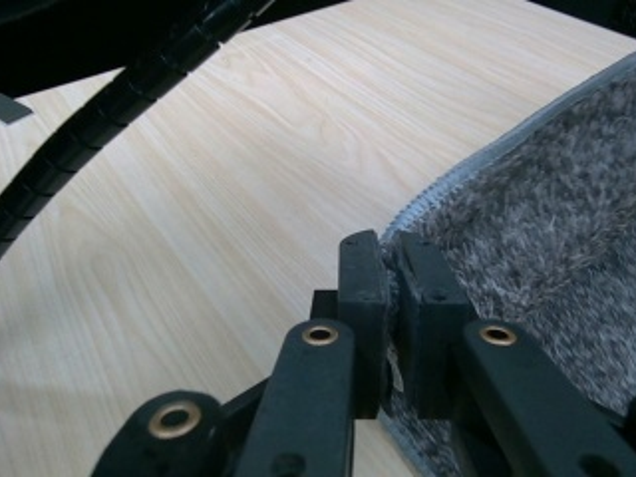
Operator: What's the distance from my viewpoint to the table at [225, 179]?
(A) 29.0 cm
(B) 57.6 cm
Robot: (A) 29.0 cm
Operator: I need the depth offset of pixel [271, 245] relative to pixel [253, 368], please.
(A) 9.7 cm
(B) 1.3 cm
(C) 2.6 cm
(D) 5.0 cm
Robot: (D) 5.0 cm
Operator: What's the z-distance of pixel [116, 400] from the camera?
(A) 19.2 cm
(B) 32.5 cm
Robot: (A) 19.2 cm
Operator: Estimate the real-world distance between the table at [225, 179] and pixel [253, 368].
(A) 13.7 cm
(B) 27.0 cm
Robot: (A) 13.7 cm
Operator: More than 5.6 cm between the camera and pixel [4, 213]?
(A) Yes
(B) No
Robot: (A) Yes
